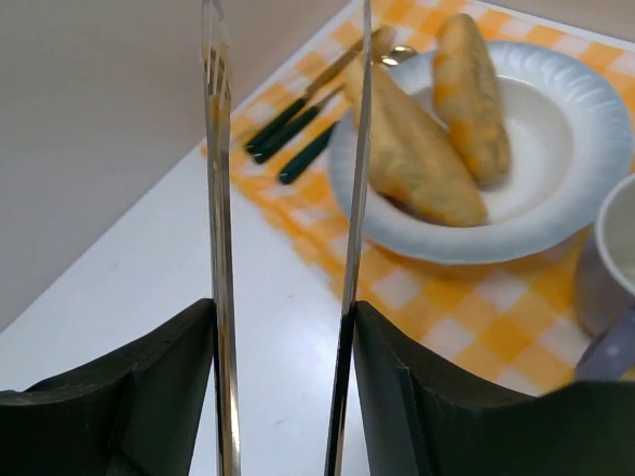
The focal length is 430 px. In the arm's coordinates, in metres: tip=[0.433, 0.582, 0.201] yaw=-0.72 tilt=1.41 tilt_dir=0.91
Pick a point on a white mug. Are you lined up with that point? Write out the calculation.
White mug: pixel (605, 275)
Spot straight below the gripper: (376, 406)
Offset right in the picture ≈ 0.129 m
Offset up in the picture ≈ 0.033 m
Picture right, in the arm's axes = (cos(yaw), sin(yaw)) = (cos(-0.72), sin(-0.72)) = (0.752, -0.659)
Picture up, in the arm's axes = (-sin(yaw), cos(yaw)) = (0.659, 0.752)
Move = offset right · picture right + offset up · picture up = 0.129 · (0.752, -0.659) + 0.033 · (0.659, 0.752) = (0.119, -0.060) m
New position = tip + move = (0.433, 0.582) + (0.119, -0.060) = (0.552, 0.522) m
Length of the move = √(0.119² + (-0.060)²) = 0.133 m
Lined up (within 0.02 m)? 0.133 ≥ 0.02, so no
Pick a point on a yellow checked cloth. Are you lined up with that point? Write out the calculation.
Yellow checked cloth: pixel (497, 318)
Spot straight below the gripper: (376, 406)
Offset right in the picture ≈ 0.088 m
Offset up in the picture ≈ 0.049 m
Picture right, in the arm's axes = (cos(yaw), sin(yaw)) = (cos(-0.72), sin(-0.72)) = (0.752, -0.659)
Picture up, in the arm's axes = (-sin(yaw), cos(yaw)) = (0.659, 0.752)
Move = offset right · picture right + offset up · picture up = 0.088 · (0.752, -0.659) + 0.049 · (0.659, 0.752) = (0.098, -0.021) m
New position = tip + move = (0.433, 0.582) + (0.098, -0.021) = (0.531, 0.561) m
Length of the move = √(0.098² + (-0.021)²) = 0.100 m
Lined up (within 0.02 m)? 0.100 ≥ 0.02, so no
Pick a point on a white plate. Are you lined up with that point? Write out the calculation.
White plate: pixel (566, 118)
Spot straight below the gripper: (376, 406)
Offset right in the picture ≈ 0.163 m
Offset up in the picture ≈ 0.184 m
Picture right, in the arm's axes = (cos(yaw), sin(yaw)) = (cos(-0.72), sin(-0.72)) = (0.752, -0.659)
Picture up, in the arm's axes = (-sin(yaw), cos(yaw)) = (0.659, 0.752)
Move = offset right · picture right + offset up · picture up = 0.163 · (0.752, -0.659) + 0.184 · (0.659, 0.752) = (0.244, 0.031) m
New position = tip + move = (0.433, 0.582) + (0.244, 0.031) = (0.677, 0.613) m
Length of the move = √(0.244² + 0.031²) = 0.246 m
Lined up (within 0.02 m)? 0.246 ≥ 0.02, so no
